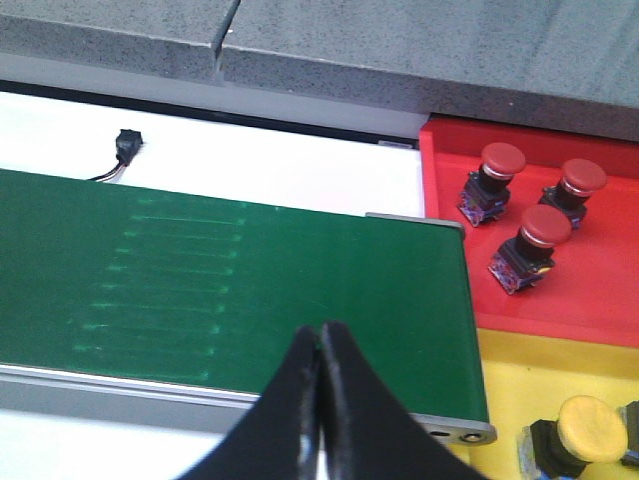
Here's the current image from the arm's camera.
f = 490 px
The red button at (546,225) is located 32cm from the end effector's fingertips.
Looking down the gripper's axis, the fingertips are behind the red tray at (586,300) by 28cm.
The left/right displacement of the red tray at (586,300) relative to the tool tip is 23cm to the right.
